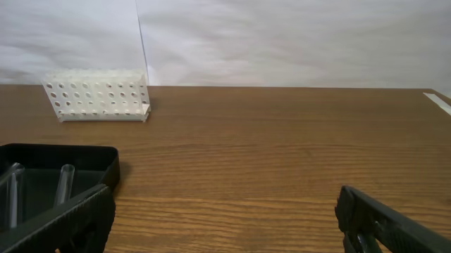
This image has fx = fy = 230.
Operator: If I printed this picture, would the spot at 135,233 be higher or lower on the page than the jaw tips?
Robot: lower
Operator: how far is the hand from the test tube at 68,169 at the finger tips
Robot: ~13.5 inches
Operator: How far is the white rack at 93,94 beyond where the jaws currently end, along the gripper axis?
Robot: ~13.7 inches
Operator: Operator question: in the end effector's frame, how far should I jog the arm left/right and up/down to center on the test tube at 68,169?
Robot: left: 9.5 inches / down: 5.7 inches
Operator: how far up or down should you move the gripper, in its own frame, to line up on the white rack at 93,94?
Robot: down: 3.2 inches
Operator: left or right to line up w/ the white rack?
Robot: left
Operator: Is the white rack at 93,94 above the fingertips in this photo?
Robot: yes
